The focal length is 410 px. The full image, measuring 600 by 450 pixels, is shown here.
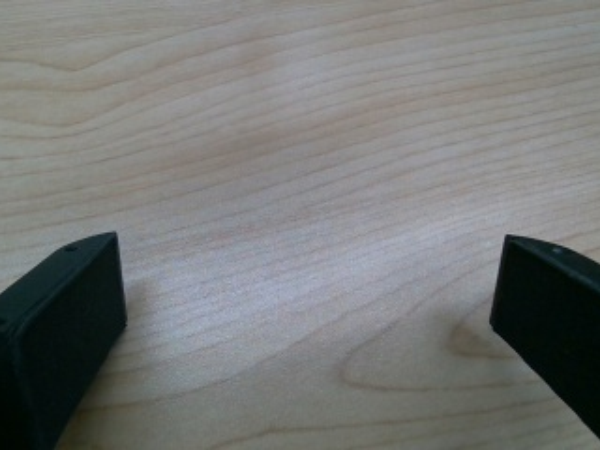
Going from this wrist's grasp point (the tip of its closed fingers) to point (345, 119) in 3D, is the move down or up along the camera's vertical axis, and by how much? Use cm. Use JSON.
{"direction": "up", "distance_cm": 4.2}

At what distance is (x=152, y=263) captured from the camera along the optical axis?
10.3cm

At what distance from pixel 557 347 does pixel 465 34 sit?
0.13 meters

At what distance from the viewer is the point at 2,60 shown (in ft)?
0.43

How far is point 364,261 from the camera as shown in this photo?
11.0 centimetres

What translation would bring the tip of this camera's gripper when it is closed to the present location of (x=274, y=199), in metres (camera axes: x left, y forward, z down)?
(0.008, 0.002, -0.015)

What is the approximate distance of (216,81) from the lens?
0.446 ft

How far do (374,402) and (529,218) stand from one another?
0.234 feet

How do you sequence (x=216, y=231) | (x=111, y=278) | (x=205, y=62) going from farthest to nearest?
(x=205, y=62) → (x=216, y=231) → (x=111, y=278)

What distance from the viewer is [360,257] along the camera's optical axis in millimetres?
110

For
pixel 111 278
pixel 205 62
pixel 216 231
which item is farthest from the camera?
pixel 205 62

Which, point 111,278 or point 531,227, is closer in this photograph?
point 111,278

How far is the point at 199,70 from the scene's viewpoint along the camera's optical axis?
13.8cm

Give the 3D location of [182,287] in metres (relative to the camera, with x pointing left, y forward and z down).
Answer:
(0.030, 0.101, 0.016)

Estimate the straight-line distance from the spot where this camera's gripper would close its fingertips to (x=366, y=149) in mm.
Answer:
39

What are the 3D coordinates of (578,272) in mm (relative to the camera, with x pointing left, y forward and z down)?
(-48, 74, 8)

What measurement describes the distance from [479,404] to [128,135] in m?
0.12

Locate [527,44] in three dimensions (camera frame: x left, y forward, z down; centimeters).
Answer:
(-8.7, 16.2, -6.9)

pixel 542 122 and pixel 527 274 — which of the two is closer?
pixel 527 274

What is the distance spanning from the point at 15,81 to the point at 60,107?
2.1 centimetres

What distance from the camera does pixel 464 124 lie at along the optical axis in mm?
137

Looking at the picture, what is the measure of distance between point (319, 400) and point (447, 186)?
7.2cm

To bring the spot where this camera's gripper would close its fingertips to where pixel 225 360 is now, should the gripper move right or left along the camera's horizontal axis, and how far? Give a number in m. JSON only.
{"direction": "left", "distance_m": 0.018}

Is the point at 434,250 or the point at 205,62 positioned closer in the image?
the point at 434,250

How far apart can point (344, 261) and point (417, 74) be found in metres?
0.08

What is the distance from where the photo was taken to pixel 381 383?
0.10m

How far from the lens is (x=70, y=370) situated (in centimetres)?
6.5
